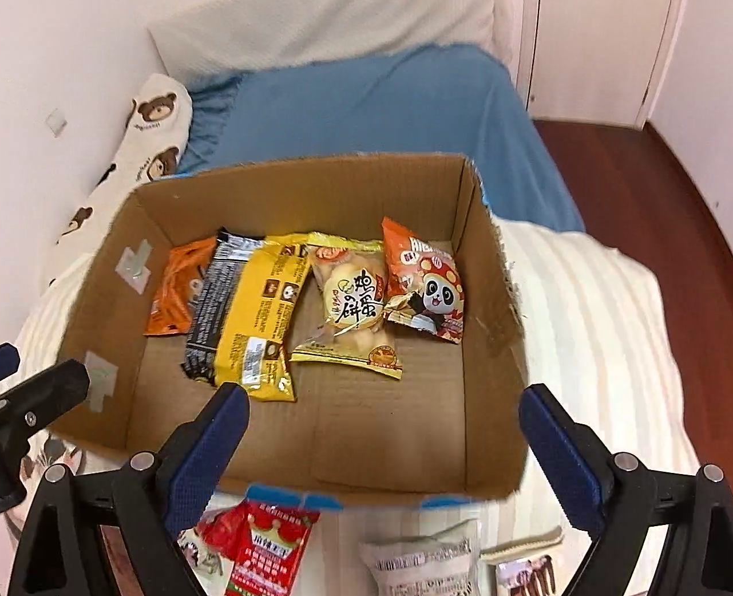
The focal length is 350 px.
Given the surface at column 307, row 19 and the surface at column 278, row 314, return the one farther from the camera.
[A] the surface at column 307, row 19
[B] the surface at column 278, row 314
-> A
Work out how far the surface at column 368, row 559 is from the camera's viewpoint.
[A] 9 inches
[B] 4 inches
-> A
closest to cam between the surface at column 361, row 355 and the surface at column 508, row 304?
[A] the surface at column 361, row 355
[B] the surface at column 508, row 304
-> B
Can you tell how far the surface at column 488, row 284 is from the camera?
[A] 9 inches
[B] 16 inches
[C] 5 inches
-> A
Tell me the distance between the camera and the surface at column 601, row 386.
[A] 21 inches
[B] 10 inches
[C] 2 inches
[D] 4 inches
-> B
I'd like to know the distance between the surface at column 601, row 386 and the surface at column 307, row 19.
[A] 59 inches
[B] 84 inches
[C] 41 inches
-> A
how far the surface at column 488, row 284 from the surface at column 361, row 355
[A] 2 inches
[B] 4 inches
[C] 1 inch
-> B
